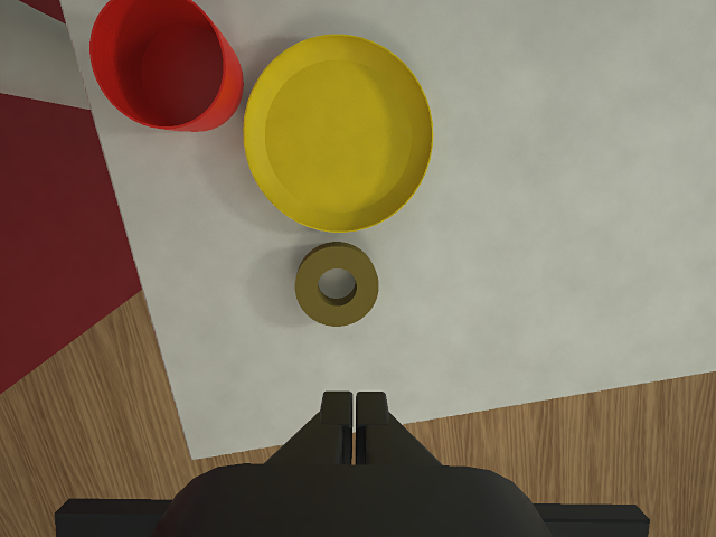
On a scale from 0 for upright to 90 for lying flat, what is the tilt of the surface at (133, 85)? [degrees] 2
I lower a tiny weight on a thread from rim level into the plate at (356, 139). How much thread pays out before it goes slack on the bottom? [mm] 15
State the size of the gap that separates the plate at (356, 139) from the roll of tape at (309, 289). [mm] 11
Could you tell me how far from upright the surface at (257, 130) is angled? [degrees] 55
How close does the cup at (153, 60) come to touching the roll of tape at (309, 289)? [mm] 117
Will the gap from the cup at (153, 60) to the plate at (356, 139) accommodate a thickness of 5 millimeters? Yes.
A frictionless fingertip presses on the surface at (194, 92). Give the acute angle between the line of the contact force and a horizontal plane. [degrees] 90
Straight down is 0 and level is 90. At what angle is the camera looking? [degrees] 15
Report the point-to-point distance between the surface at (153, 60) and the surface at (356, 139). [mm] 157
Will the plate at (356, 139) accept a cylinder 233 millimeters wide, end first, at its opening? No.
